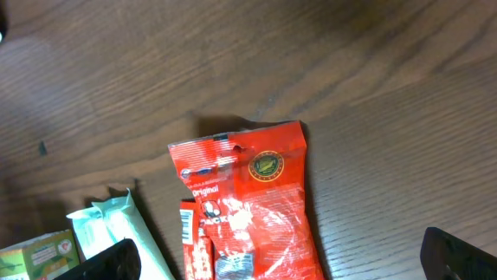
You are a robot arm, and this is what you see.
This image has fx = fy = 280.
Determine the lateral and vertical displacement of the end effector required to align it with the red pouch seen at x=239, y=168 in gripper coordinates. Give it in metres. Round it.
Shift 0.03 m to the left and 0.04 m down.
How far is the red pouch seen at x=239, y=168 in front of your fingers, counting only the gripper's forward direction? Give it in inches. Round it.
Approximately 5 in.
